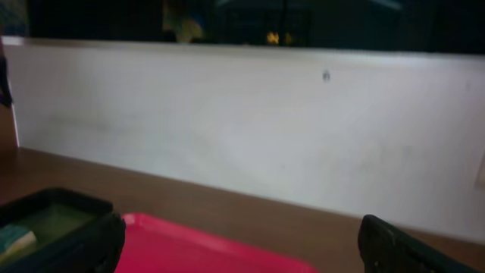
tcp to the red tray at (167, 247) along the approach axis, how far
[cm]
25.2 centimetres.
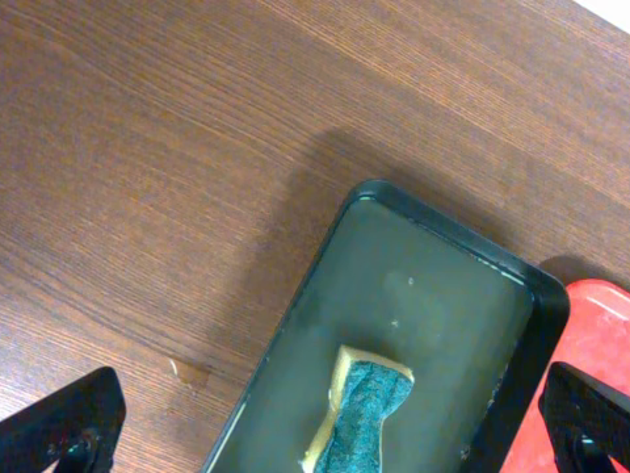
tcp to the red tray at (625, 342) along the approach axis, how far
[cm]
21.4 centimetres.
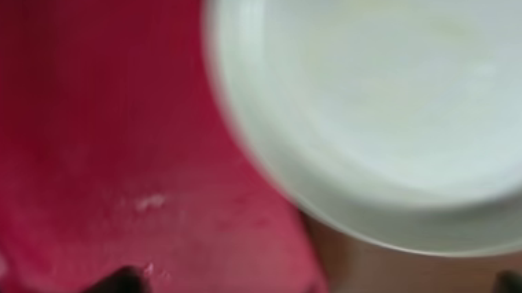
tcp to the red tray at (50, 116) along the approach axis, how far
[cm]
23.8 centimetres.
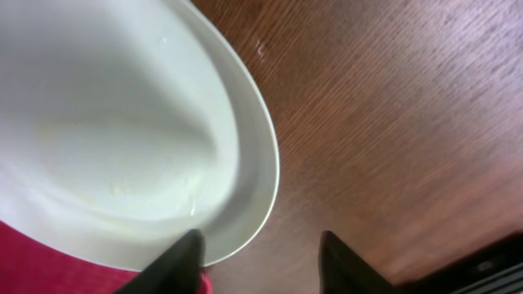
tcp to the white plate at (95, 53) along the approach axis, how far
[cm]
6.8 centimetres.
